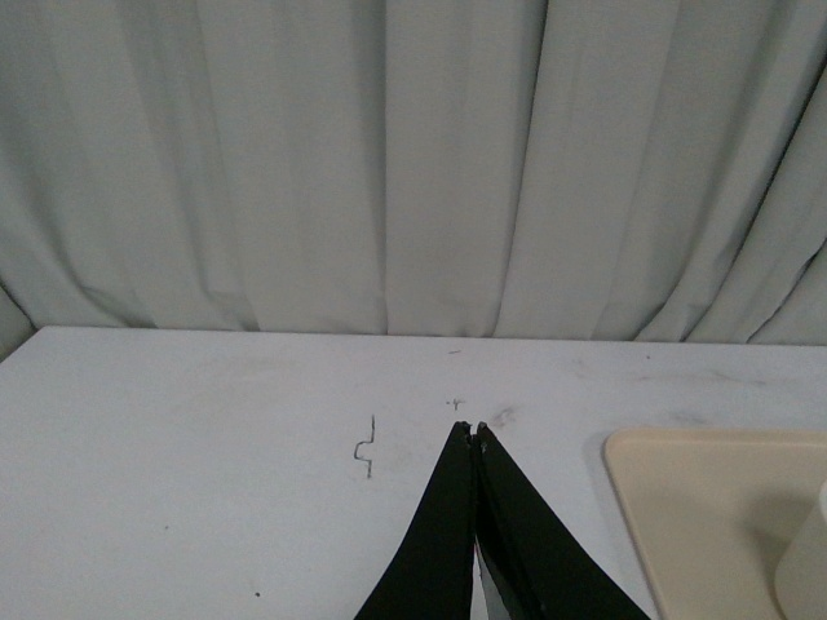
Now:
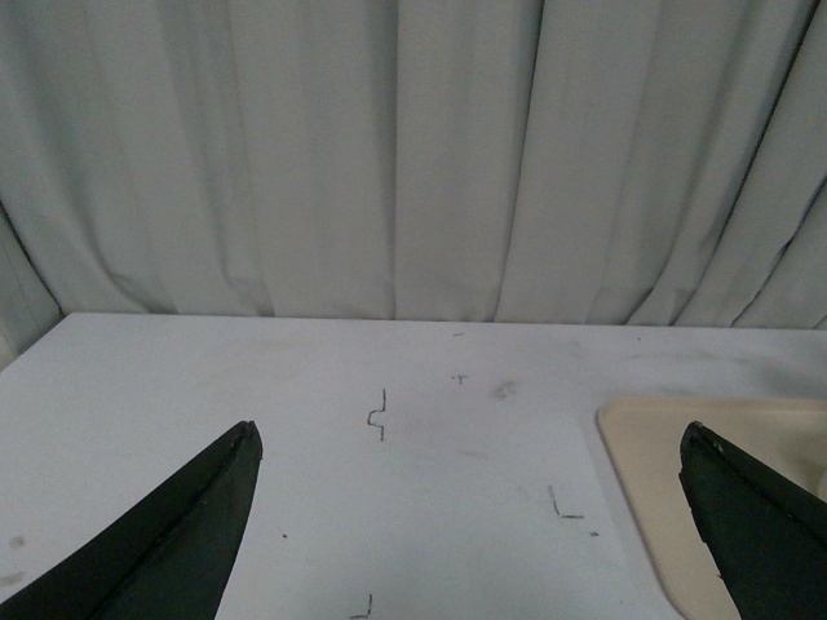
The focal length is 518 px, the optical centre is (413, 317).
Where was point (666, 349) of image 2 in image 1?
[677, 369]
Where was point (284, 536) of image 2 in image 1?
[257, 595]
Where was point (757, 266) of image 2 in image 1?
[779, 281]
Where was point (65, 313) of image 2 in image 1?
[37, 327]
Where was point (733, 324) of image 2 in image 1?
[750, 340]
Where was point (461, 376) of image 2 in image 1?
[457, 401]
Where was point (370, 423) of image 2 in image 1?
[356, 456]
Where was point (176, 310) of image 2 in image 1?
[154, 324]
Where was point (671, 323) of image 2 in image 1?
[683, 339]
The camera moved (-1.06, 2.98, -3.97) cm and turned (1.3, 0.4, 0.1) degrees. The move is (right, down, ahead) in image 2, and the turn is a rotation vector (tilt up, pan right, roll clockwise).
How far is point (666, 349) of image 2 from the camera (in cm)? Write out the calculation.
In image 1: (677, 369)
Lens distortion: small
With the camera's turn undone = (677, 369) rotated by (-1.3, -0.4, -0.1) degrees = (673, 380)
Disparity in y = 380 − 349 = 31 px
Pixels from centre = 380 − 317 = 63 px
Depth = (focal length × move down − pixels from centre × move ahead) ÷ disparity = (518 × 2.98 − 63 × (-3.97)) ÷ 31 = (1543.64 − (-250.11)) ÷ 31 = 1793.75 ÷ 31 = 57.9 cm
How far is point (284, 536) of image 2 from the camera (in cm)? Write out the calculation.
In image 1: (257, 595)
Lens distortion: small
With the camera's turn undone = (257, 595) rotated by (-1.3, -0.4, -0.1) degrees = (252, 611)
Disparity in y = 611 − 536 = 75 px
Pixels from centre = 611 − 317 = 294 px
Depth = (focal length × move down − pixels from centre × move ahead) ÷ disparity = (518 × 2.98 − 294 × (-3.97)) ÷ 75 = (1543.64 − (-1167.18)) ÷ 75 = 2710.82 ÷ 75 = 36.1 cm
